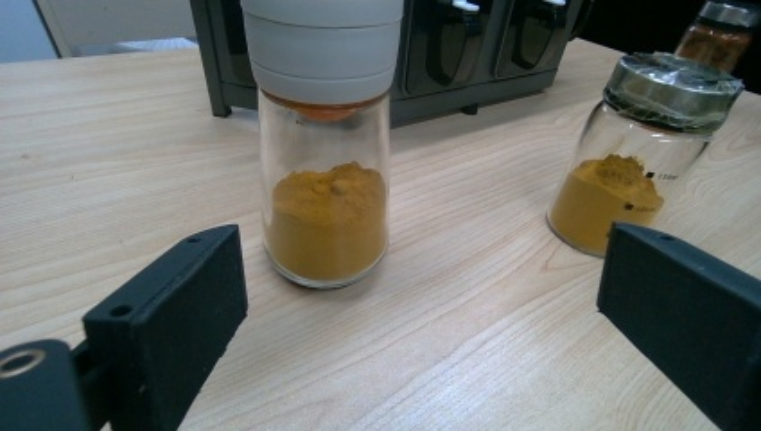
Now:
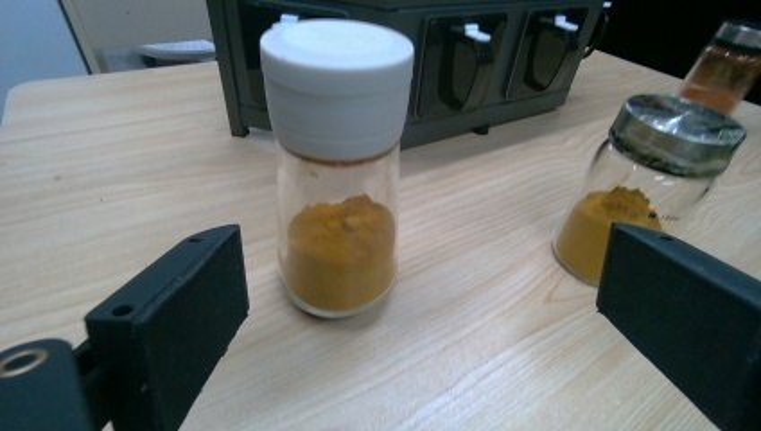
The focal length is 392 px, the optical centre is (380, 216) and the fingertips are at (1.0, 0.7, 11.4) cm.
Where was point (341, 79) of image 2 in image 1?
[331, 6]
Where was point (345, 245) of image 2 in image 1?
[334, 207]
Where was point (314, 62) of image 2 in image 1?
out of view
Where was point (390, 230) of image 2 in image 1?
[380, 194]
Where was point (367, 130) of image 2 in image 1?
[356, 69]
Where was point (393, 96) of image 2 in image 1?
[384, 30]
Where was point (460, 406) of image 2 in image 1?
[458, 373]
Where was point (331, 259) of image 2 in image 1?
[318, 221]
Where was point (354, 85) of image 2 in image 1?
[342, 14]
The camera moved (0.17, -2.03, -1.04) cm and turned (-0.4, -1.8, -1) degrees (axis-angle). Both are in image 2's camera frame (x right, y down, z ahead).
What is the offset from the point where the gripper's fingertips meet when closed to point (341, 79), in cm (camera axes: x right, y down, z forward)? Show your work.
In image 1: (331, 6)
Lens distortion: small
With the camera's turn undone = (331, 6) rotated by (0.4, 1.8, 1) degrees = (347, 2)
Disparity in y = 2 - 79 = -77 px
Pixels from centre = 2 - 216 = -214 px
Depth = (focal length * move down - pixels from centre * move ahead) / disparity = (392 * (-2.03) - (-214) * (-1.04)) / (-77) = (-795.76 - 222.56) / (-77) = -1018.32 / (-77) = 13.2 cm
Right of the camera = (x - centre x) * depth / focal length = (341 - 380) * 13.2 / 392 = -1.3 cm
Down from the camera = (y - centre y) * depth / focal length = (79 - 216) * 13.2 / 392 = -4.6 cm
From the fingertips = (right, down, depth) - fingertips = (-1.3, -4.6, 13.2) - (1.0, 0.7, 11.4) = (-2.3, -5.3, 1.8) cm
Would closing now pinch that exact spot? no
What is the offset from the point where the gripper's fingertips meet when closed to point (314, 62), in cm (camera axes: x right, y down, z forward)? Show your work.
In image 1: out of view, so can't triangulate
Depth by eye: about 13.3 cm
Right of the camera = (x - centre x) * depth / focal length = (314 - 380) * 13.3 / 392 = -2.2 cm
Down from the camera = (y - centre y) * depth / focal length = (62 - 216) * 13.3 / 392 = -5.2 cm
From the fingertips = (right, down, depth) - fingertips = (-2.2, -5.2, 13.3) - (1.0, 0.7, 11.4) = (-3.2, -5.9, 1.9) cm
Would closing now pinch that exact spot? no
